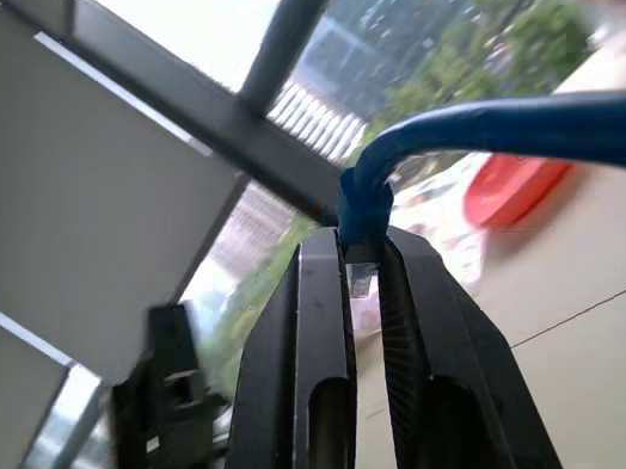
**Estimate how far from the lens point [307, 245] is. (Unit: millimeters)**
88 mm

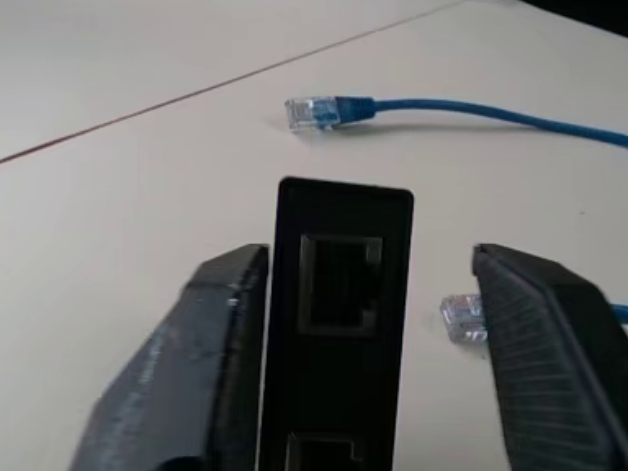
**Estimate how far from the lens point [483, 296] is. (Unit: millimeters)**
100 mm

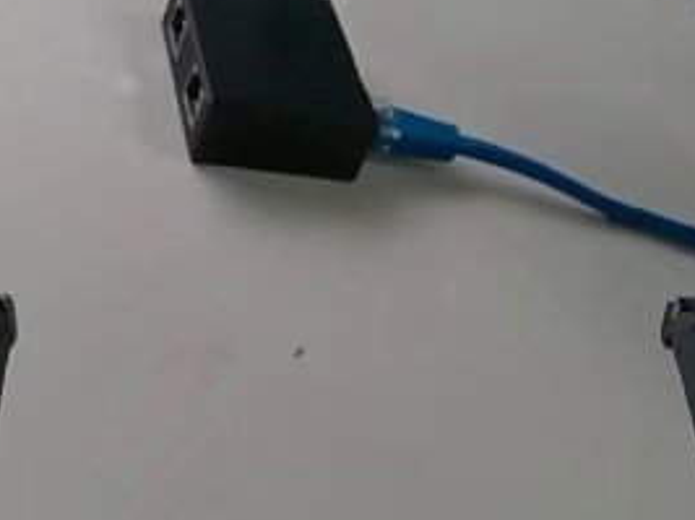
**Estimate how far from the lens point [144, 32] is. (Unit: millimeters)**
276 mm

